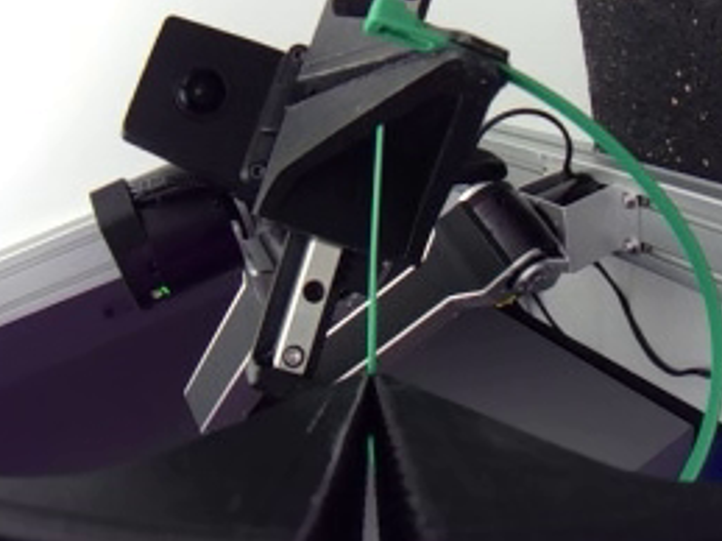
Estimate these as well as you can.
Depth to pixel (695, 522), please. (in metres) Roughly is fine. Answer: It's roughly 0.04 m from the lens.
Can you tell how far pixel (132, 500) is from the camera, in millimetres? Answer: Maybe 48 mm.
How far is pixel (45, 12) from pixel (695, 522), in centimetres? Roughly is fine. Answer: Just about 77 cm.
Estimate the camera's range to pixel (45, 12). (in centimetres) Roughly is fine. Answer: Close to 62 cm.
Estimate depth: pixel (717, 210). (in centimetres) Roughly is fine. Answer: Depth: 38 cm.
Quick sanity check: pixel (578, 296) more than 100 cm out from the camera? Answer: nope
